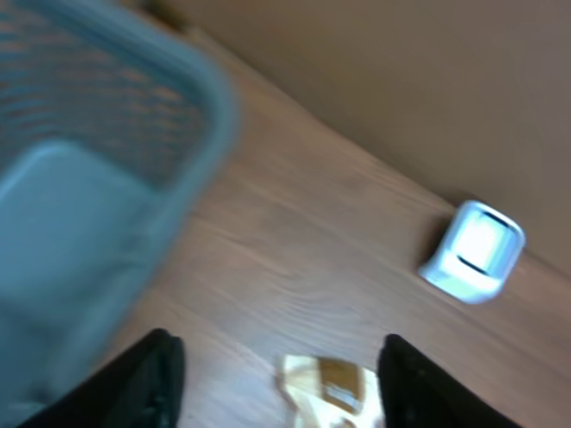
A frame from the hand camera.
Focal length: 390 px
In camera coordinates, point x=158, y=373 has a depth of 8.5 centimeters.
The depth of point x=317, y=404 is 46.7 centimeters.
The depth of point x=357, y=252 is 59.4 centimeters.
